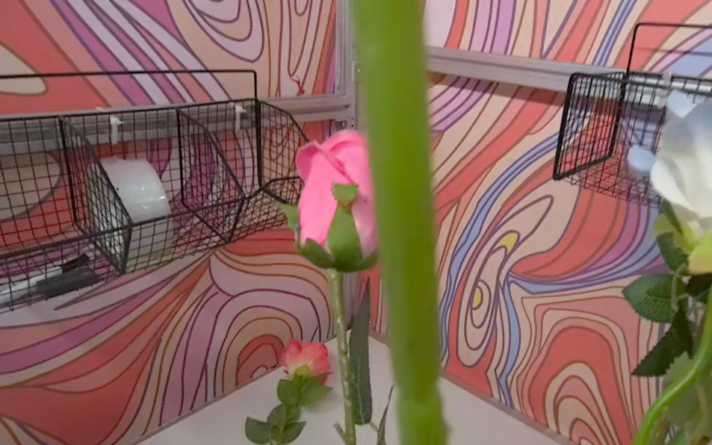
Q: quick q: point x=503, y=157 farther from cam than point x=356, y=238? Answer yes or no.
A: Yes
Q: Point x=271, y=266 vs point x=533, y=216: is the first one farther from the camera? Answer yes or no.
A: Yes
Q: Which is nearer in depth, point x=482, y=425 or point x=588, y=19?
A: Point x=588, y=19
